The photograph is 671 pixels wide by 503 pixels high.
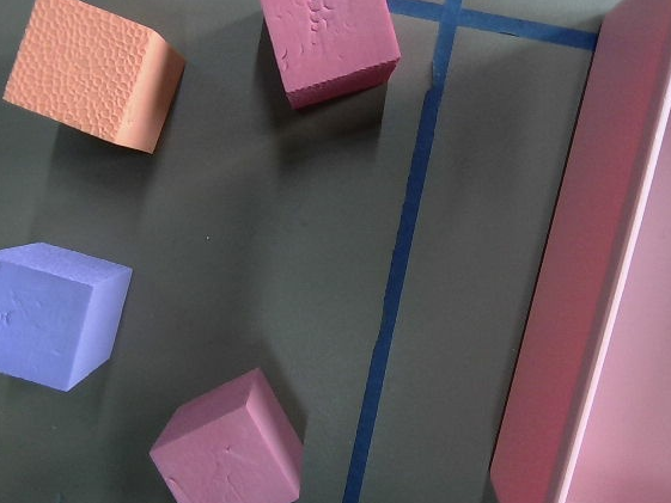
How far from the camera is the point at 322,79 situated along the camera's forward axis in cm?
27.4

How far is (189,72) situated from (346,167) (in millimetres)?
110

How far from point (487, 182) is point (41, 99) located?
0.250 metres

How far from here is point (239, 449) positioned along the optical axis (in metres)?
0.295

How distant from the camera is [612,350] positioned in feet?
1.141

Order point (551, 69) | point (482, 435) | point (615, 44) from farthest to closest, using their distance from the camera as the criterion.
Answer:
point (482, 435) > point (551, 69) > point (615, 44)

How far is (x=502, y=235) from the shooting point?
13.42 inches

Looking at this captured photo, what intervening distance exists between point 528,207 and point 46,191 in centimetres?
29.5

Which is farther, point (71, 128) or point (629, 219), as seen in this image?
point (71, 128)

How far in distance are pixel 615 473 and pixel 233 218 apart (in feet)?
0.950

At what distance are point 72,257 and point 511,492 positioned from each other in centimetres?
28.6

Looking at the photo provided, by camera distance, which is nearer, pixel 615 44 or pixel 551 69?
pixel 615 44

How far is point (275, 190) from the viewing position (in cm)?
33.6

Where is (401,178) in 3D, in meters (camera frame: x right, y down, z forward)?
(0.040, -0.044, 0.336)

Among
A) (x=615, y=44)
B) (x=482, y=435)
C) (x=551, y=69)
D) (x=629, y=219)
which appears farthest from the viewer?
(x=482, y=435)

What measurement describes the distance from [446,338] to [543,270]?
72mm

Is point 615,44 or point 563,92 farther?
point 563,92

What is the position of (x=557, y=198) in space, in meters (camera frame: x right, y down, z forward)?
(0.135, -0.032, 0.341)

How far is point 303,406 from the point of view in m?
0.352

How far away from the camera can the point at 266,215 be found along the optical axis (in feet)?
1.108

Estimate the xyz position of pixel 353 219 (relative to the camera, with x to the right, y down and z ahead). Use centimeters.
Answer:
(1.1, -2.0, 33.9)

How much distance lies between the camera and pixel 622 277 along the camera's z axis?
24.4 centimetres

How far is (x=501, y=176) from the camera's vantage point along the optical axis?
337mm
